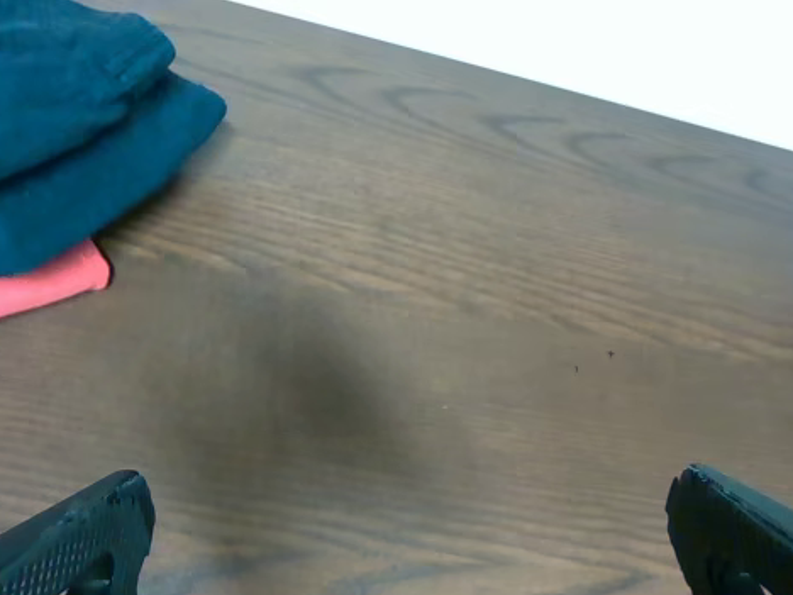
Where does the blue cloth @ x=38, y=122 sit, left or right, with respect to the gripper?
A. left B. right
A

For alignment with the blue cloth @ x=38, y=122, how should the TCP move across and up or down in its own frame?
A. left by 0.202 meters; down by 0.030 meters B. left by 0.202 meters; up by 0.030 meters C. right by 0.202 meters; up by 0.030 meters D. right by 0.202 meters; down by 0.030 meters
B

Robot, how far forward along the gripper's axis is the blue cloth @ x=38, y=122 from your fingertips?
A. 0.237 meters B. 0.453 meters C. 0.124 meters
A

